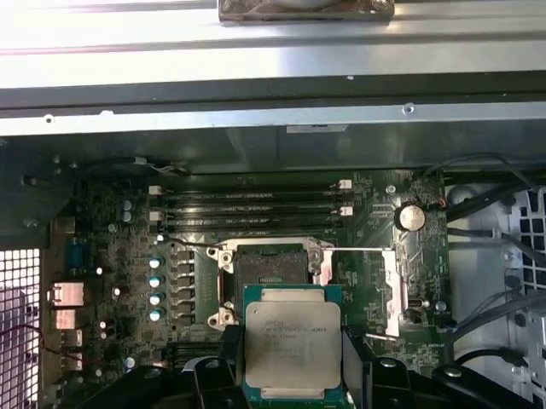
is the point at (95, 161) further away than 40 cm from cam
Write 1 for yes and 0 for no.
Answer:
0
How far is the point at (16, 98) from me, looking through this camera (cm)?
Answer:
13.1
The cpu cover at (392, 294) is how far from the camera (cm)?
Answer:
22.3
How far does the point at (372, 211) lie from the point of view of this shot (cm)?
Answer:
27.3
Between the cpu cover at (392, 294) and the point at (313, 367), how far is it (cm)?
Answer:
9.8
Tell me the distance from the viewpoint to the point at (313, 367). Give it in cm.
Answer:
14.8
